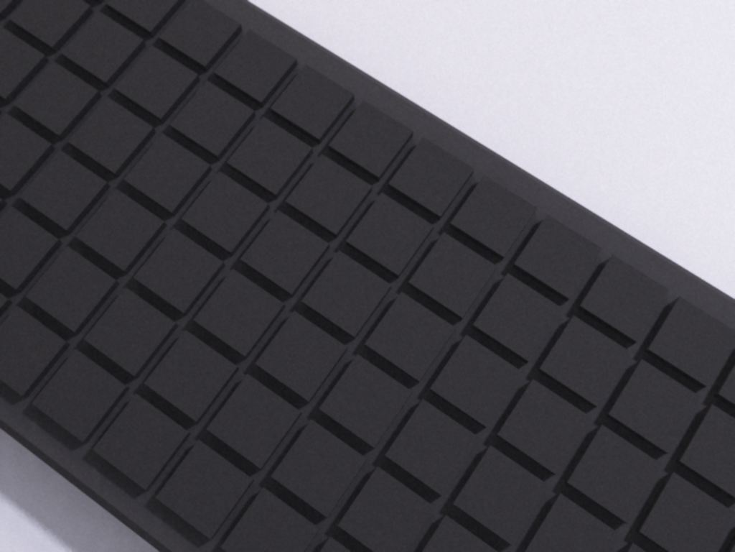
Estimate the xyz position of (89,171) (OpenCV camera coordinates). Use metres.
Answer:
(-0.072, -0.027, 0.212)

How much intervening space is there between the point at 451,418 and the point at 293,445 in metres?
0.037

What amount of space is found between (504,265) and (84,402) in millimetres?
108

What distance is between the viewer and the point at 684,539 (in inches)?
7.27

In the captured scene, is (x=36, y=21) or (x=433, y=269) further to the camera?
(x=36, y=21)

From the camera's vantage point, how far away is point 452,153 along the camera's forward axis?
0.216 metres

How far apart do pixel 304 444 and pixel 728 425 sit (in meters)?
0.100

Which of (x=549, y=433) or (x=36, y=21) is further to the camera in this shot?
(x=36, y=21)

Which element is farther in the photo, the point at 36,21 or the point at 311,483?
the point at 36,21

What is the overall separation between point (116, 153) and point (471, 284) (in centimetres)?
9.8

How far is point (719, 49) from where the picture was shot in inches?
9.46

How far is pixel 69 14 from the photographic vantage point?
0.740ft

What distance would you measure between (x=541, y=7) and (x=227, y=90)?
0.098 metres

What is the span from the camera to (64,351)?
20.1cm

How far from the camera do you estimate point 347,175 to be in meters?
0.211

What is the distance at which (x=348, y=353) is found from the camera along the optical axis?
7.90 inches

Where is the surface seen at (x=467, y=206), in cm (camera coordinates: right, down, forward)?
(2.6, -1.8, 20.8)

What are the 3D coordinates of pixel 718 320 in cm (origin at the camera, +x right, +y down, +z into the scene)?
(8.6, 1.1, 19.9)

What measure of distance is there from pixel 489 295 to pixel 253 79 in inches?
3.35

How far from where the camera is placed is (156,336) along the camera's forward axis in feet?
0.653

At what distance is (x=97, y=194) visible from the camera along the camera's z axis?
0.210 meters
